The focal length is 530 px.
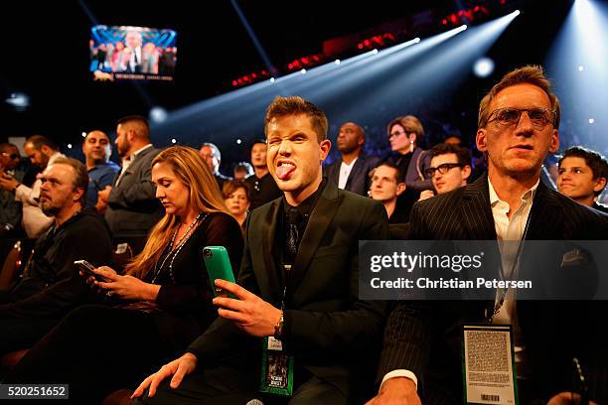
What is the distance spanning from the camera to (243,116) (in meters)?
14.3

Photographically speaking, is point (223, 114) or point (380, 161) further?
point (223, 114)

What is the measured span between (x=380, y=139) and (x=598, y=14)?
3904 millimetres

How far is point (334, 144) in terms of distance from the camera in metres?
10.5

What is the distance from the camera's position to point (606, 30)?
7664 millimetres

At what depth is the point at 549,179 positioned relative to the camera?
5.35 metres

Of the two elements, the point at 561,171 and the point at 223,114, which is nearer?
the point at 561,171

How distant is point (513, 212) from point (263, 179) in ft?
12.5

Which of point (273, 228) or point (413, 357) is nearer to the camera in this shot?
point (413, 357)

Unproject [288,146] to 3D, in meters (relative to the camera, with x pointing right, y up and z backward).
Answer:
(-0.06, 0.23, -2.13)

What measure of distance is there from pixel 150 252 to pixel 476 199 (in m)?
1.87

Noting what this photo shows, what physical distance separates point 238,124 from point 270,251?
495 inches

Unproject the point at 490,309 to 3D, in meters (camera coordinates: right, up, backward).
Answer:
(0.62, -0.36, -1.77)

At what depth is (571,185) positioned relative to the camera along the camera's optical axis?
3.58m

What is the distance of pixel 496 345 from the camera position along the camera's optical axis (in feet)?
5.43

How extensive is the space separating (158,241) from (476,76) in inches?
282

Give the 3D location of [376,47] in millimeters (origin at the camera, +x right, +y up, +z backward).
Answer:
(1278, 2758, -9367)

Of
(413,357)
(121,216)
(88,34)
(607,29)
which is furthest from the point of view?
(88,34)

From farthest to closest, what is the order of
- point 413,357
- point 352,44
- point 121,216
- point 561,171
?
1. point 352,44
2. point 121,216
3. point 561,171
4. point 413,357

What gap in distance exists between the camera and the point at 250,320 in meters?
1.73

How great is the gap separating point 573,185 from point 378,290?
228 cm

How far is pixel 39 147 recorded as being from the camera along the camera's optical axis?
5.86 meters

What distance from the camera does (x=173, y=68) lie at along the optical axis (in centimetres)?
1251
